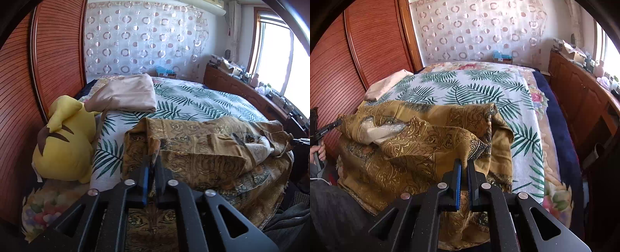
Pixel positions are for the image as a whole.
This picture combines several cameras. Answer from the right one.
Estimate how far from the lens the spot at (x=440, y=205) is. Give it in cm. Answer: 6.2 centimetres from the camera.
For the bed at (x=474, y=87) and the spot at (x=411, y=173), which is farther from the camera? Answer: The bed at (x=474, y=87) sits farther back.
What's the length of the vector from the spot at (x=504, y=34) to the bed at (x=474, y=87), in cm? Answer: Roughly 175.9 centimetres in a straight line.
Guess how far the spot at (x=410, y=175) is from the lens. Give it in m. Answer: Roughly 0.140 metres.
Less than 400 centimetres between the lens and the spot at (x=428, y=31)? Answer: yes
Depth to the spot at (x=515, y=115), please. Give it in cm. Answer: I'd say 22.9 centimetres.
